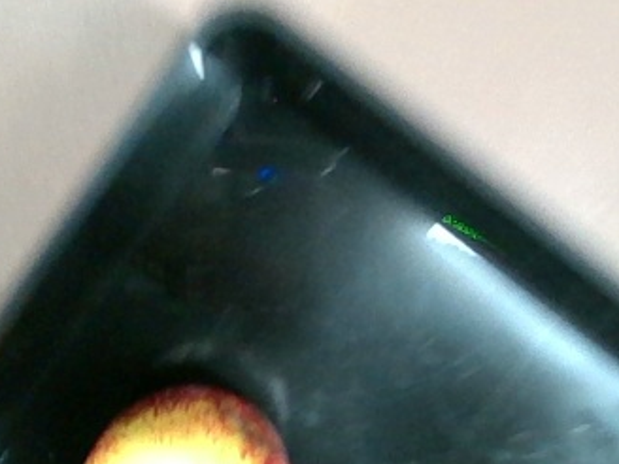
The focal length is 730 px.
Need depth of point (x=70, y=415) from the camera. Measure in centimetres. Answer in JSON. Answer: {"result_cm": 28.2}
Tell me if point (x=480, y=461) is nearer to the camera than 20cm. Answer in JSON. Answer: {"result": false}
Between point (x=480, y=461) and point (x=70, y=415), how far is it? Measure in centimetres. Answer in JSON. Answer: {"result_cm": 16.3}
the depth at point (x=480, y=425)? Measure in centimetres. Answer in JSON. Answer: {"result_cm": 28.9}
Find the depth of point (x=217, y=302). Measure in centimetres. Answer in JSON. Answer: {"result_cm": 28.0}
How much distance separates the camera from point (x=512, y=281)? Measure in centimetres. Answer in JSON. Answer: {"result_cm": 28.1}
